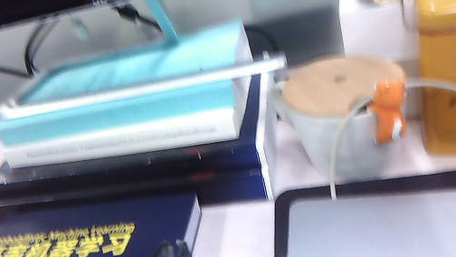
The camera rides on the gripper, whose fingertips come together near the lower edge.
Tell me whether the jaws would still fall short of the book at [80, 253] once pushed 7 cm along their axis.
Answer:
Yes
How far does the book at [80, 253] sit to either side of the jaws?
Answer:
About 10.5 cm to the left.
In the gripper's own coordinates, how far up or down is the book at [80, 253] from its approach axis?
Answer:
It's 21.0 cm down in the gripper's frame.
